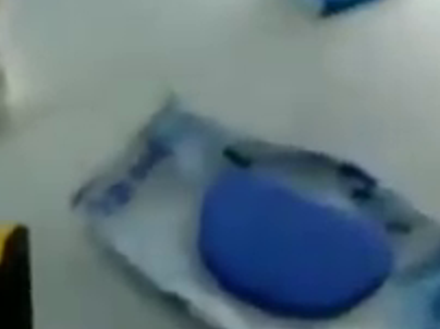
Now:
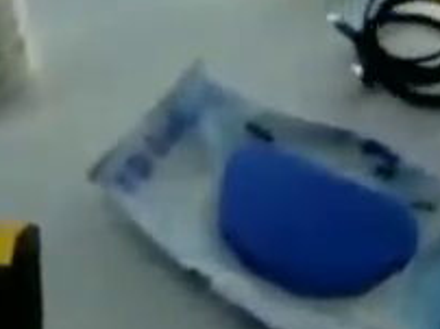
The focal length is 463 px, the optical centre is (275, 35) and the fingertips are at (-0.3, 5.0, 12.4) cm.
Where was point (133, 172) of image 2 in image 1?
[113, 198]
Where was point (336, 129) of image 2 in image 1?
[313, 153]
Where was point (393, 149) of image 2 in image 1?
[370, 172]
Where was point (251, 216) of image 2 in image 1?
[229, 240]
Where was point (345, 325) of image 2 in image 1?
out of view
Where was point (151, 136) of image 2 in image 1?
[130, 163]
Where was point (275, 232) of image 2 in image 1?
[252, 255]
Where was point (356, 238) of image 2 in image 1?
[332, 260]
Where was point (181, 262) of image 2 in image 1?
[160, 286]
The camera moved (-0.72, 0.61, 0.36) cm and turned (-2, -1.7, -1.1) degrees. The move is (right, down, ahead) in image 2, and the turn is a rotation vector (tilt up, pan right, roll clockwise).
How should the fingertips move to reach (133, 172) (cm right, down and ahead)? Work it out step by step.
In image 1: (113, 198)
Lens distortion: too large to triangulate
Depth: about 22.6 cm
Right of the camera: about -7.5 cm
Down from the camera: about 7.2 cm
From the fingertips = (right, down, depth) - fingertips = (-7.5, 7.2, 22.6) - (-0.3, 5.0, 12.4) = (-7.2, 2.2, 10.2) cm
Between the fingers? no
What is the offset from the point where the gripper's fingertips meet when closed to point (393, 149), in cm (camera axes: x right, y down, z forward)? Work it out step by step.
In image 1: (370, 172)
Lens distortion: too large to triangulate
Depth: about 27.3 cm
Right of the camera: about 7.2 cm
Down from the camera: about 7.0 cm
From the fingertips = (right, down, depth) - fingertips = (7.2, 7.0, 27.3) - (-0.3, 5.0, 12.4) = (7.5, 2.0, 14.9) cm
Between the fingers? no
